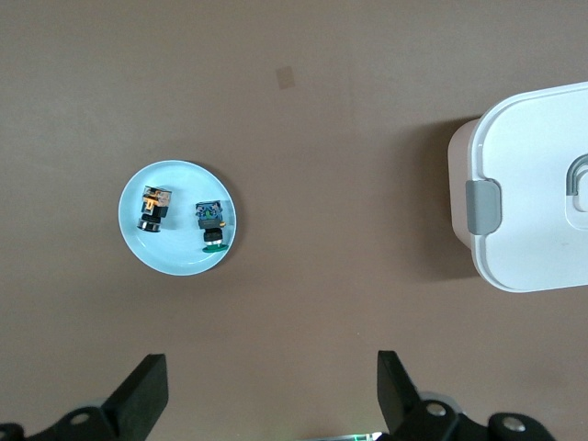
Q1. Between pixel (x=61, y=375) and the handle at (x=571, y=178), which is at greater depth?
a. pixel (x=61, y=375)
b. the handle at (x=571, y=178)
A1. a

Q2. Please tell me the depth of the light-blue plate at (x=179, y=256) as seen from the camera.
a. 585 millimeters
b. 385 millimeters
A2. a

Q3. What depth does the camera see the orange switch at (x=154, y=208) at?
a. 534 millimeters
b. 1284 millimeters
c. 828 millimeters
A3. a

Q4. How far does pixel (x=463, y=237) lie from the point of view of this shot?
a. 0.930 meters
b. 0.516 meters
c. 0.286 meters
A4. b

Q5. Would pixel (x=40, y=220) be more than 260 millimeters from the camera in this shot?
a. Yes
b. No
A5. a

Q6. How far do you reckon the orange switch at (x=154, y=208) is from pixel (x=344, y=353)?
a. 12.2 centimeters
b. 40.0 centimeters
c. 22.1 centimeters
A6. b

